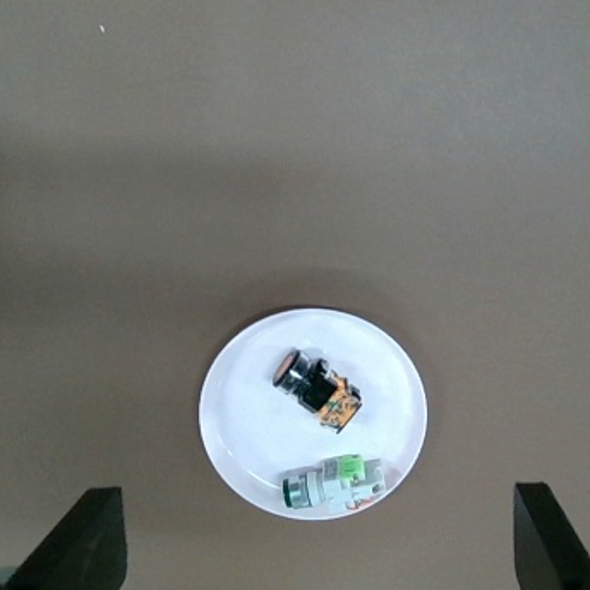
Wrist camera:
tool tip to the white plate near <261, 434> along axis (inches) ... 15.0
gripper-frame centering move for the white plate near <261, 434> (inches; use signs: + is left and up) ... (+2.8, -5.3)
